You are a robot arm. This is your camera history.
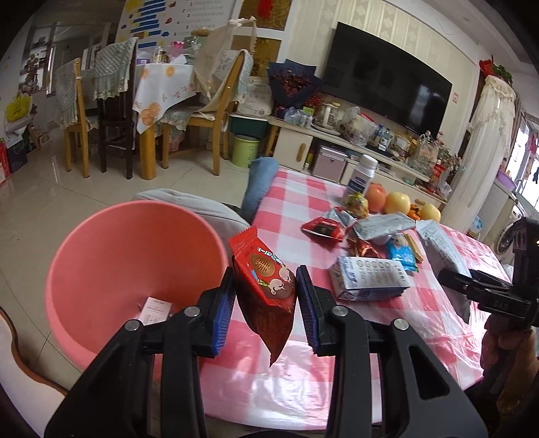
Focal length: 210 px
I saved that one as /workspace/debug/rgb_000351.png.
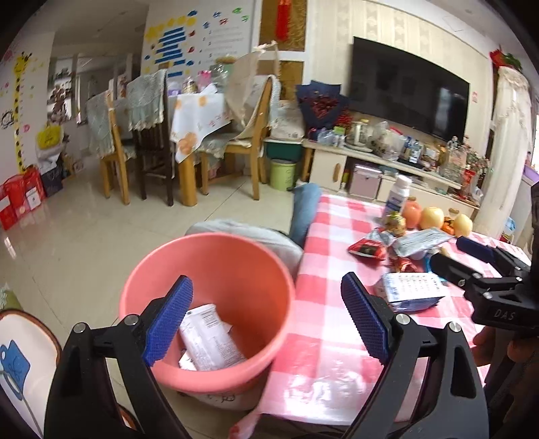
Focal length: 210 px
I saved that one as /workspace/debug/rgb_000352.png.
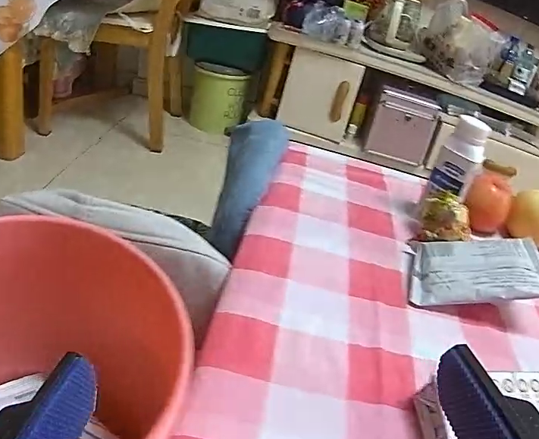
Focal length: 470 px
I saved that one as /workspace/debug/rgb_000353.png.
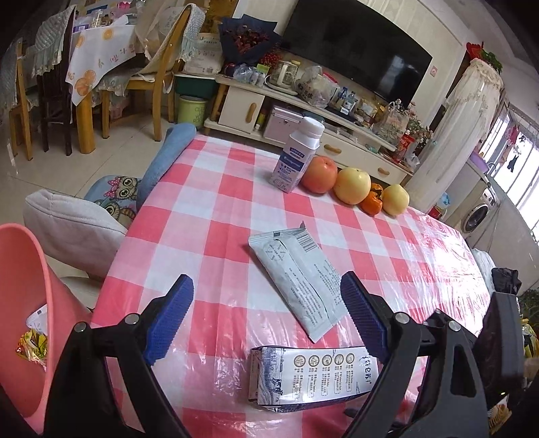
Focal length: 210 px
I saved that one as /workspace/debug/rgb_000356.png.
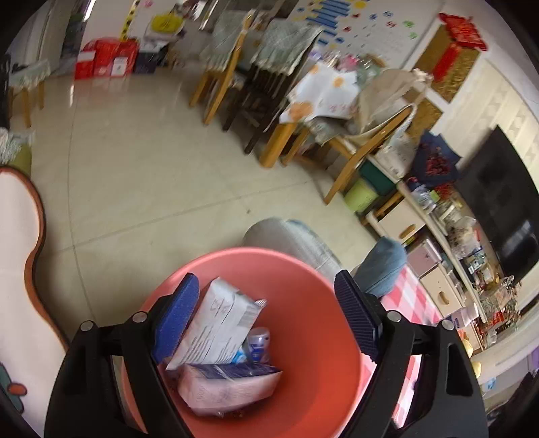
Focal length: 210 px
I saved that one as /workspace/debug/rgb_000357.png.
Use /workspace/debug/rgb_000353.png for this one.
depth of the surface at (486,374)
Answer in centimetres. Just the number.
9.2
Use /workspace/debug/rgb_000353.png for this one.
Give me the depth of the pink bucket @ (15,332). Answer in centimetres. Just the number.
33.3
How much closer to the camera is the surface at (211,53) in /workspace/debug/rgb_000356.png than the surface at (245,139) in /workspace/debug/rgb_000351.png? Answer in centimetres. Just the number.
47.8
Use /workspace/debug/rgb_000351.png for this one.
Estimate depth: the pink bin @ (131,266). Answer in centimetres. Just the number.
27.7
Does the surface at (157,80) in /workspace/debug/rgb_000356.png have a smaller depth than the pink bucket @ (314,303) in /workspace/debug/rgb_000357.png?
No.
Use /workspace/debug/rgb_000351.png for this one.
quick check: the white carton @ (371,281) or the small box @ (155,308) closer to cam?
white carton
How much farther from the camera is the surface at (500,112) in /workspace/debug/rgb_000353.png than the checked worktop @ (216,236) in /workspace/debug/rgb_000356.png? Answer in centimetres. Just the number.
130.6
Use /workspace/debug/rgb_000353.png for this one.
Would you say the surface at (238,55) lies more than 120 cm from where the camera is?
Yes.
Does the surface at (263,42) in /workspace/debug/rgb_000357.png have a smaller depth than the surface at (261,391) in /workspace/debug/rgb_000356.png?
No.
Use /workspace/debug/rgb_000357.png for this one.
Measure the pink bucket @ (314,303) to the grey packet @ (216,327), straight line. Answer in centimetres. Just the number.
11.8
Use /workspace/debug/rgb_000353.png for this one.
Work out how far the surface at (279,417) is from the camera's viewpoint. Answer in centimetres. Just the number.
27.7
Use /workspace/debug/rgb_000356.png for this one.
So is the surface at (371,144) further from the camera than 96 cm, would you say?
Yes.
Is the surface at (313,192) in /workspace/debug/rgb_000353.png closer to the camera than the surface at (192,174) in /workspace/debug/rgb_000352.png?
Yes.
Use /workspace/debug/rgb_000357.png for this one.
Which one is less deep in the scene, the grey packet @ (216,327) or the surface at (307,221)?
grey packet @ (216,327)
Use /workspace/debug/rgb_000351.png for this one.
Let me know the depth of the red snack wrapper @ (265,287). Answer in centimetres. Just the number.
10.1
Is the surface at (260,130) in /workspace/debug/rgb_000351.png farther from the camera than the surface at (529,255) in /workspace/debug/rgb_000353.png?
Yes.
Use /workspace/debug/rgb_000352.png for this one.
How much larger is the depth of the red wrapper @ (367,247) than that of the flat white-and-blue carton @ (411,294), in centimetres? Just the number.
11.8
